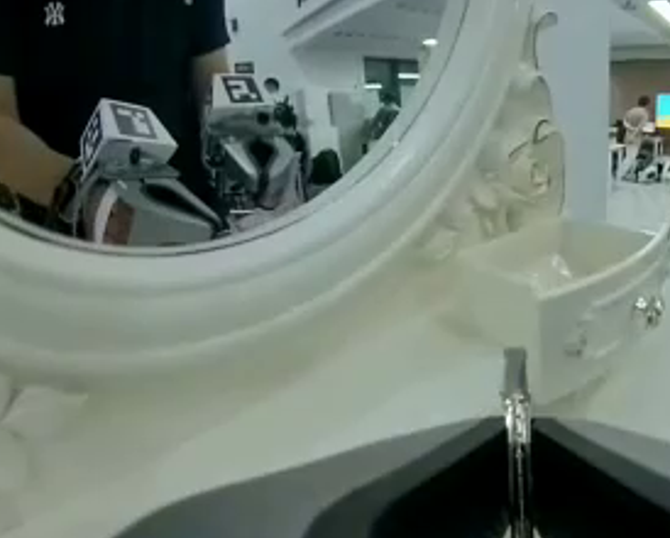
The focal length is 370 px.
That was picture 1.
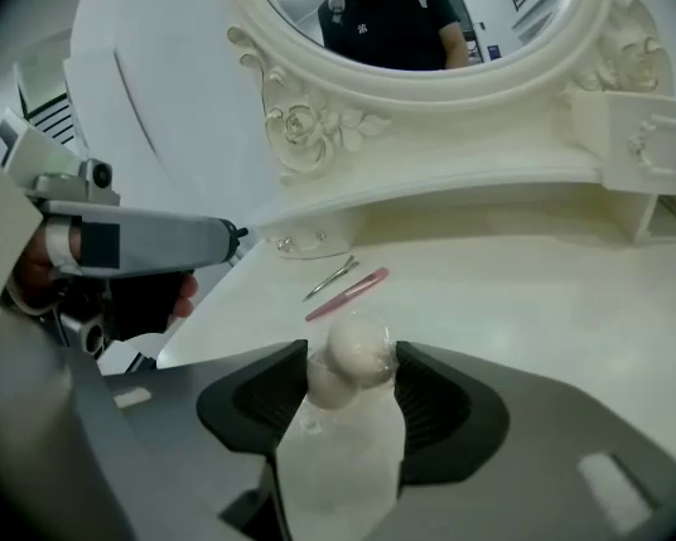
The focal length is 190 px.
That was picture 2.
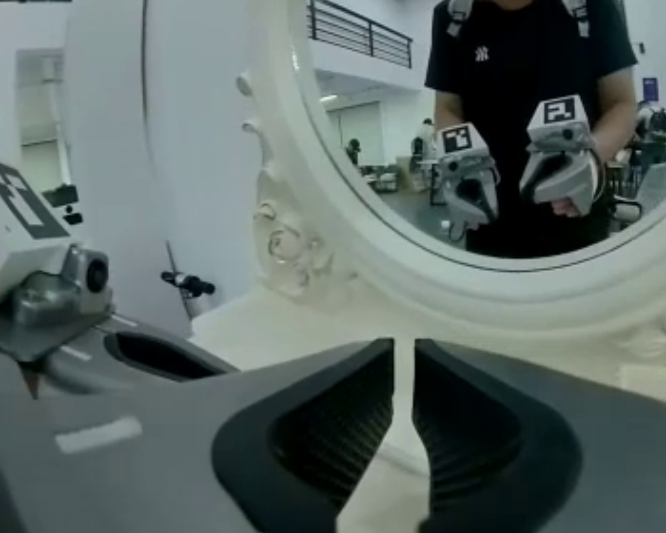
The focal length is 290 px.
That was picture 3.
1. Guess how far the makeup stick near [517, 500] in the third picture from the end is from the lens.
9.0 centimetres
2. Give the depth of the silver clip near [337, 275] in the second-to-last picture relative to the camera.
24.6 centimetres
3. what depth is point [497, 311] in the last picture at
20.3 centimetres
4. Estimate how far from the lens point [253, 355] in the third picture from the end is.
23.6 centimetres
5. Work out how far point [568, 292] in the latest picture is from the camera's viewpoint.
16.1 centimetres
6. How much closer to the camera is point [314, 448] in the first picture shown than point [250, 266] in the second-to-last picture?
17.6 centimetres
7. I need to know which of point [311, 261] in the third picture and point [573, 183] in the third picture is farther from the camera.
point [311, 261] in the third picture
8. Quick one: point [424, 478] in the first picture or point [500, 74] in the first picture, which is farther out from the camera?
point [500, 74] in the first picture
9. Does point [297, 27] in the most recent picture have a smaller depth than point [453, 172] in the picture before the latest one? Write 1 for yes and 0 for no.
0
